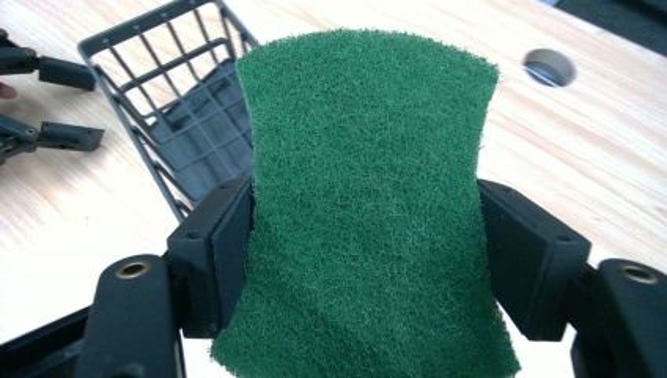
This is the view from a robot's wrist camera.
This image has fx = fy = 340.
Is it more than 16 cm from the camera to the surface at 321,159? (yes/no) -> No.
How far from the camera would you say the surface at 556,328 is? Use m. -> 0.070 m.
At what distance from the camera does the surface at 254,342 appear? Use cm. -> 8.1 cm.
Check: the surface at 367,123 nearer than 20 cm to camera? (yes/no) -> Yes.
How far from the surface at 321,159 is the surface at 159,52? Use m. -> 0.327 m.
